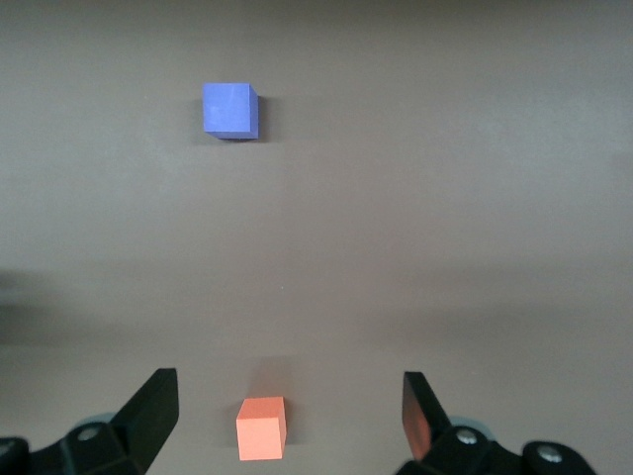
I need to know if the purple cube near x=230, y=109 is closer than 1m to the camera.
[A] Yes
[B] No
[A]
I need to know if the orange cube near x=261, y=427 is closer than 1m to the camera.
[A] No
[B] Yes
[B]
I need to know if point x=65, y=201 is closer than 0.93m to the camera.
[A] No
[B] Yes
[B]
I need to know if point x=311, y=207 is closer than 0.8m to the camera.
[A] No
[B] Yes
[B]
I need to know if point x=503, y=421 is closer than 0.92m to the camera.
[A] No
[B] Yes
[B]
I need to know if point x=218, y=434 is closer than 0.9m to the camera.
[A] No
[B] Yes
[B]
